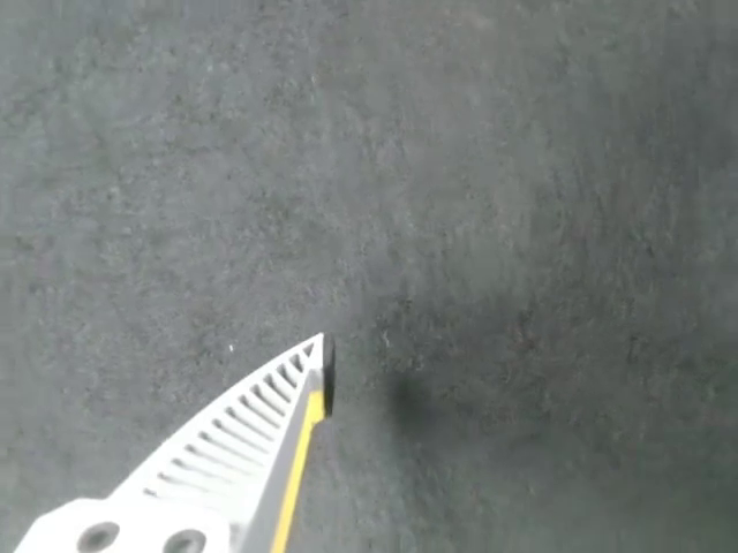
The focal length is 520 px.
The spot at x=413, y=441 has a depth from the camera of 0.142 m.
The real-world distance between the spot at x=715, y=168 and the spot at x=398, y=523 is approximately 0.128 m.
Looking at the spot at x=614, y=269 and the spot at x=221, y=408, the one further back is the spot at x=614, y=269.
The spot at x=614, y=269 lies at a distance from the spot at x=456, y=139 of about 0.056 m.
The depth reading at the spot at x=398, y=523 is 0.140 m.
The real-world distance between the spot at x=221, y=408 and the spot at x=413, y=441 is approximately 0.062 m.
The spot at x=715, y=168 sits 0.142 m from the camera.
